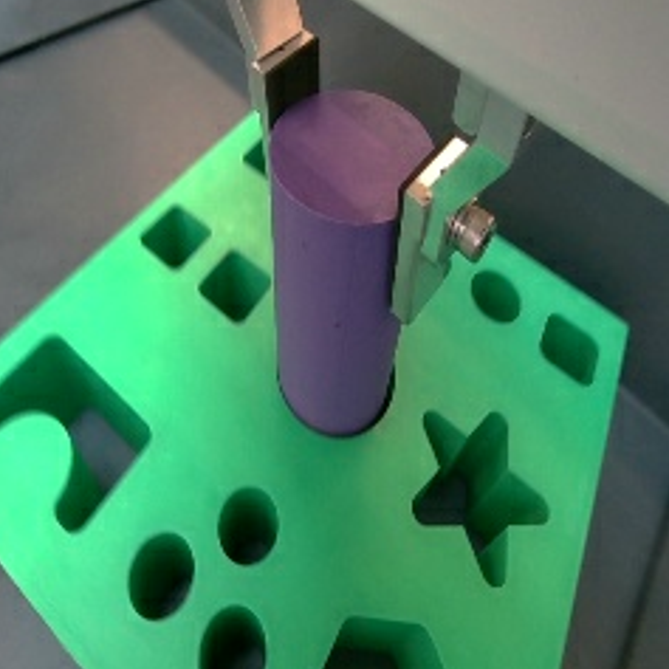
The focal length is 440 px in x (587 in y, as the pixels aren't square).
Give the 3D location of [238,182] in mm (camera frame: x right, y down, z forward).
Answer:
(-53, -63, 240)

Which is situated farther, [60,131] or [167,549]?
[60,131]

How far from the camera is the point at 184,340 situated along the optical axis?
19.0 cm

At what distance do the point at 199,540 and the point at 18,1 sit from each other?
1.286 ft

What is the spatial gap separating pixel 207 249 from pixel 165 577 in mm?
112

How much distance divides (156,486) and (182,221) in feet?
0.372

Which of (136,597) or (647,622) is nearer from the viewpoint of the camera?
(136,597)

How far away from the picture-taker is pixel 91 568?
0.145 meters

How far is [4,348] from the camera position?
0.177 meters

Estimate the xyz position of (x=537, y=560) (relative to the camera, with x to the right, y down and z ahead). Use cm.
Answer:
(7.6, 6.4, 16.8)

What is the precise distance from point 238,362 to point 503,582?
4.81 inches

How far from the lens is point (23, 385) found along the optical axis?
0.182 m

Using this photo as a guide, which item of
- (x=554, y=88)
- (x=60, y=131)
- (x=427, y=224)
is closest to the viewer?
(x=554, y=88)

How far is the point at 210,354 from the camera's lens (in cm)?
18.9

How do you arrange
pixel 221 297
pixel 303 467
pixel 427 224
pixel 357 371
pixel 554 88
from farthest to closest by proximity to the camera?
pixel 221 297, pixel 303 467, pixel 357 371, pixel 427 224, pixel 554 88

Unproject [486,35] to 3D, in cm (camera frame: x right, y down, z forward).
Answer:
(2.5, -3.6, 7.1)

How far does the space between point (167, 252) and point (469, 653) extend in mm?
197

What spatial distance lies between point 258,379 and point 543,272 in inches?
6.26

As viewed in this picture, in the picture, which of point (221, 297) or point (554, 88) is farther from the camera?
point (221, 297)

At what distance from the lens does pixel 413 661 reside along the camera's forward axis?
0.548ft

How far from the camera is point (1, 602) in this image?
18.0 cm

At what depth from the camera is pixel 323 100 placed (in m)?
0.138

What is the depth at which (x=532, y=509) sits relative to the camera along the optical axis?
18.6cm
